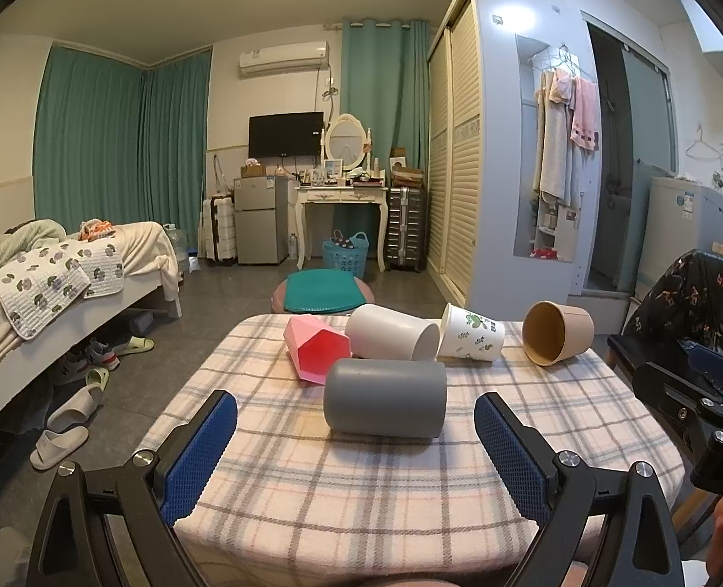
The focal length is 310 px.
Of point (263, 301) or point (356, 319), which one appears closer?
point (356, 319)

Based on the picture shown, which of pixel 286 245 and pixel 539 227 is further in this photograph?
pixel 286 245

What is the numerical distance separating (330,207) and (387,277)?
857mm

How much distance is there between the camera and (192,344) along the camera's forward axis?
4.471 ft

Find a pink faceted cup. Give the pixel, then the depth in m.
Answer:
[316, 348], 0.323 m

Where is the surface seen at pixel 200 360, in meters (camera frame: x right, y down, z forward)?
(-0.733, 0.296, 1.241)

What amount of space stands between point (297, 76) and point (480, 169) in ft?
7.35

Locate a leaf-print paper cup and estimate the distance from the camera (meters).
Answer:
(470, 332), 0.360 meters

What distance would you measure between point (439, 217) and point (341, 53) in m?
1.88

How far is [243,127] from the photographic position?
2592 millimetres

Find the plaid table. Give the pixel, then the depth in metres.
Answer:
[366,492], 0.203 metres

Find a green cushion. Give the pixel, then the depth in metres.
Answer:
(323, 291), 0.743 metres

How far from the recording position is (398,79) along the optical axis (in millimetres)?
2359

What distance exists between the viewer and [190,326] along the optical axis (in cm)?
153.9

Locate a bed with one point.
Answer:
(41, 296)

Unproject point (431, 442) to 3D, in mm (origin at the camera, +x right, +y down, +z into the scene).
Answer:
(65, 136, 255)

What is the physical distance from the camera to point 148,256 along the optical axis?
129.1 centimetres

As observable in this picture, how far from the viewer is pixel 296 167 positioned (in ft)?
8.90

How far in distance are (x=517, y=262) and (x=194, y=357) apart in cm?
160.9

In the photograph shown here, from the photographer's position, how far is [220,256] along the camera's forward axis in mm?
2674

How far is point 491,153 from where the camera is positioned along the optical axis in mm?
1208

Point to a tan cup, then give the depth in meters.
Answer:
[556, 332], 0.407 meters
